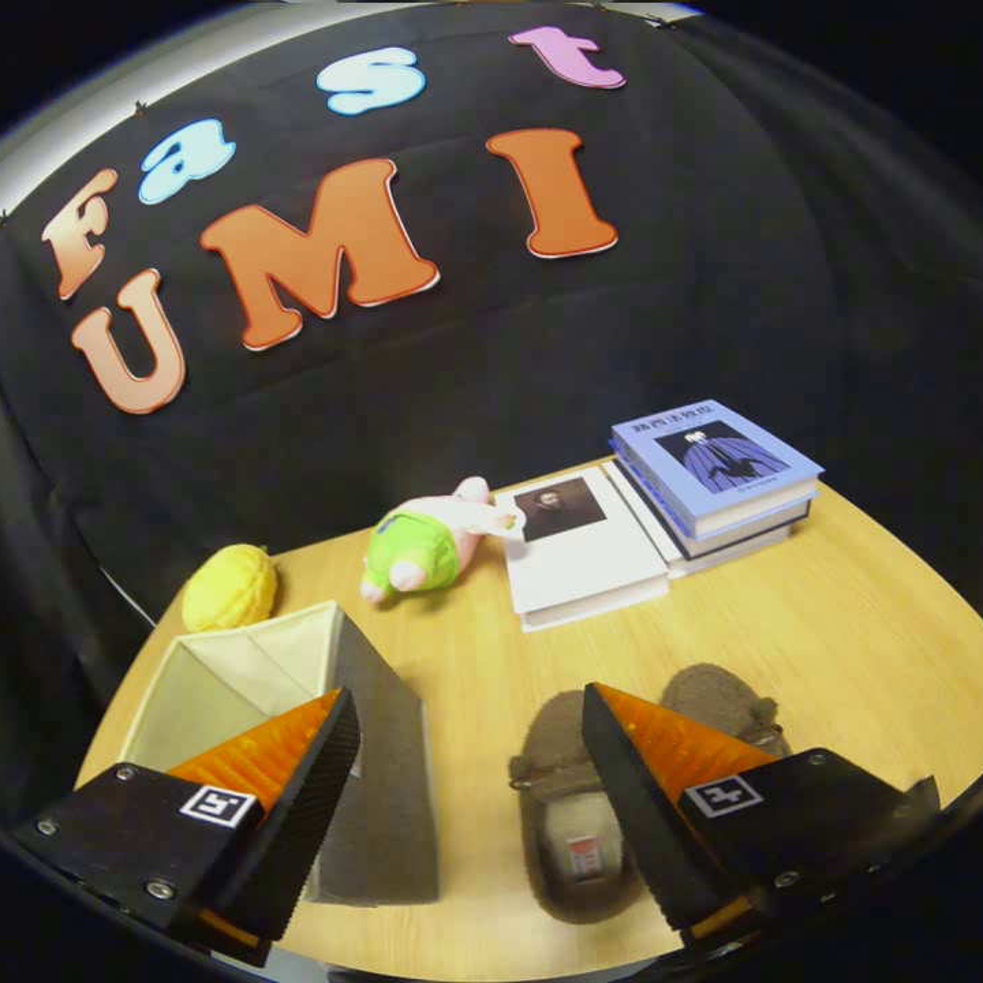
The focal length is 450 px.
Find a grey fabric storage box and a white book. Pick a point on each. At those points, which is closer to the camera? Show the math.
Grey fabric storage box: at (387, 766), depth: about 25.2 cm
White book: at (578, 545), depth: about 48.6 cm
Compare the depths: 25.2 < 48.6
Closer to the camera: grey fabric storage box
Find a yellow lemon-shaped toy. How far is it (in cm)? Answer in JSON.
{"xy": [231, 586], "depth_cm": 57.8}
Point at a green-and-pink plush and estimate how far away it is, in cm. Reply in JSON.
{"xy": [425, 541], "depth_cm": 48.7}
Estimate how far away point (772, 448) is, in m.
0.405
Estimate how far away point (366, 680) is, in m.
0.290
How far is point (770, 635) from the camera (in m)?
0.314
